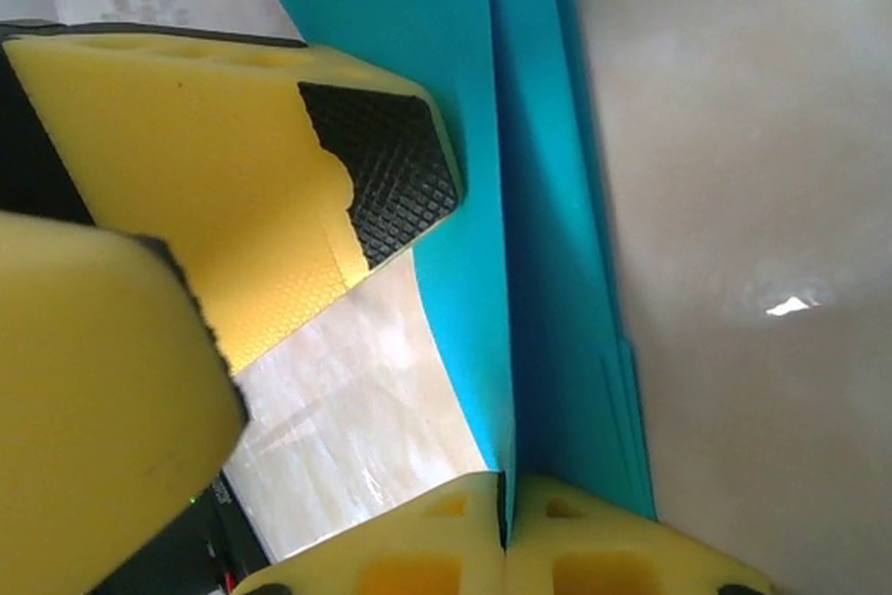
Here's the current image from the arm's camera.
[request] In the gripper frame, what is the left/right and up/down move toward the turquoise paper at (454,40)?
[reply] The alignment correction needed for the turquoise paper at (454,40) in the tool frame is 0.006 metres to the left and 0.061 metres up.
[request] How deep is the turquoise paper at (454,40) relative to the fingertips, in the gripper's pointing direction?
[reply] Along the gripper's pointing direction, the turquoise paper at (454,40) lies ahead of the fingertips by 0.011 metres.
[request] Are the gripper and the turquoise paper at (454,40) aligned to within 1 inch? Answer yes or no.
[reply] No
